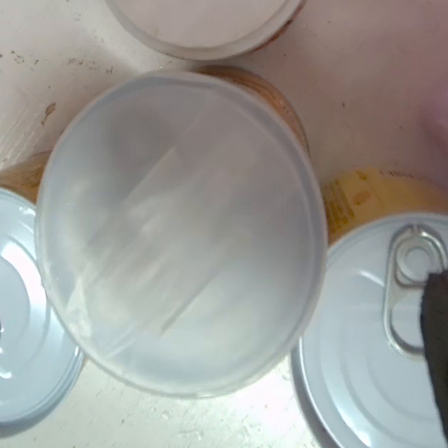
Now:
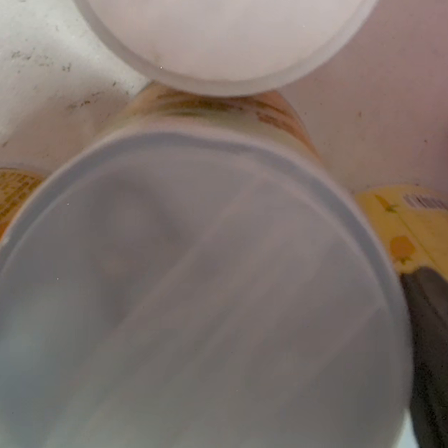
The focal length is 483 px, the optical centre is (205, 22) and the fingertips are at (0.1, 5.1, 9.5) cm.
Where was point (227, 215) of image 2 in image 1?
[196, 124]
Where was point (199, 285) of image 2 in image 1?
[176, 167]
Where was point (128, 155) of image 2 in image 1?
[134, 93]
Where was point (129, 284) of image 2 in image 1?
[134, 171]
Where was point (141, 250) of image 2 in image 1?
[140, 144]
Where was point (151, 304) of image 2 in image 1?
[146, 179]
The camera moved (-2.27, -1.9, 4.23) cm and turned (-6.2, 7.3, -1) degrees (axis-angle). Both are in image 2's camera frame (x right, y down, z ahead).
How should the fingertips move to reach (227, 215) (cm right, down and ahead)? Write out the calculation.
In image 1: (196, 124)
Lens distortion: small
Without the rotation = (196, 124) rotated by (6.2, -7.3, 1) degrees = (133, 70)
Shift in y = 70 - 215 = -145 px
Pixels from centre = 70 - 22 = 48 px
Depth = (focal length × move down - pixels from centre × move ahead) / shift = (483 × (-1.9) - 48 × 4.23) / (-145) = (-917.7 - 203.04) / (-145) = -1120.74 / (-145) = 7.7 cm
Right of the camera ≈ 0.3 cm
Down from the camera ≈ 2.9 cm
From the fingertips = (right, down, depth) - fingertips = (0.3, 2.9, 7.7) - (0.1, 5.1, 9.5) = (0.2, -2.2, -1.8) cm
Would closing now pinch that exact spot? no
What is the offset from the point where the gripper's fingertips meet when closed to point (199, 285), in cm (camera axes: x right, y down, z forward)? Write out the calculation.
In image 1: (176, 167)
Lens distortion: small
Without the rotation = (176, 167) rotated by (6.2, -7.3, 1) degrees = (113, 112)
Shift in y = 112 - 285 = -173 px
Pixels from centre = 112 - 22 = 90 px
Depth = (focal length × move down - pixels from centre × move ahead) / shift = (483 × (-1.9) - 90 × 4.23) / (-173) = (-917.7 - 380.7) / (-173) = -1298.4 / (-173) = 7.5 cm
Right of the camera ≈ -0.1 cm
Down from the camera ≈ 3.8 cm
From the fingertips = (right, down, depth) - fingertips = (-0.1, 3.8, 7.5) - (0.1, 5.1, 9.5) = (-0.2, -1.3, -2.0) cm
Would closing now pinch that exact spot? no
